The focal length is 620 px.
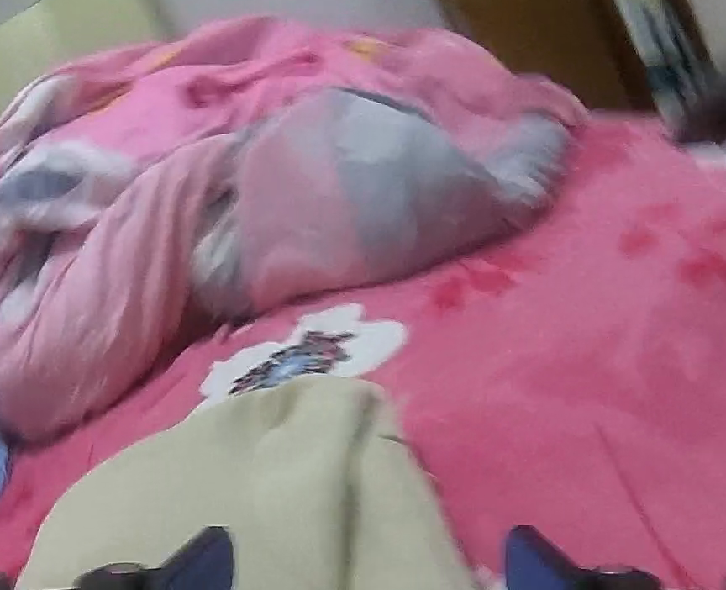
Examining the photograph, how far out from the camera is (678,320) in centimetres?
34.6

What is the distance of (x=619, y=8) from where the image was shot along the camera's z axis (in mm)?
2406

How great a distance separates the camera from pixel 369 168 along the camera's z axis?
643 millimetres

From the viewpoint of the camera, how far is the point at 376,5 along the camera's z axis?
2277 millimetres

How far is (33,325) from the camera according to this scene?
75.0cm

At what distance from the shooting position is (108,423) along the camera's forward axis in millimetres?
716

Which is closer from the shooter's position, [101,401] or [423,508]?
[423,508]

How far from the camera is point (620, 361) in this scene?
33.7 cm

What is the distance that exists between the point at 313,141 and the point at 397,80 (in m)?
0.327

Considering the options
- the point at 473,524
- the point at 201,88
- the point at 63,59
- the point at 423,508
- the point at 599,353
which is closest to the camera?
the point at 423,508

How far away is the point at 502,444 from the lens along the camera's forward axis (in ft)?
1.041

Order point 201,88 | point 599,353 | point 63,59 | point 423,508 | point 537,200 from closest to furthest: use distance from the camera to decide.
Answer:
point 423,508
point 599,353
point 537,200
point 201,88
point 63,59

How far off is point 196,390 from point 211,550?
56.2 centimetres

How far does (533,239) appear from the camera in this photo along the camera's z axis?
0.596 m

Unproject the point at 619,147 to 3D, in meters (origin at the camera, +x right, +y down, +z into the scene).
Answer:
(0.348, -0.213, 0.798)

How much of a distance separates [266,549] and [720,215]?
0.439 meters

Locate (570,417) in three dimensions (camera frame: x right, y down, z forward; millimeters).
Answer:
(108, 62, 309)

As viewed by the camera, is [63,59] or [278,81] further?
[63,59]

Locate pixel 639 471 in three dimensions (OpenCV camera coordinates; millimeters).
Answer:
(121, 74, 245)

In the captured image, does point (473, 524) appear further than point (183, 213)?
No

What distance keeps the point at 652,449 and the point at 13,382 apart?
77.0 cm

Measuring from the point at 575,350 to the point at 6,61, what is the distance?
7.921ft

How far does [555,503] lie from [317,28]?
119.1cm
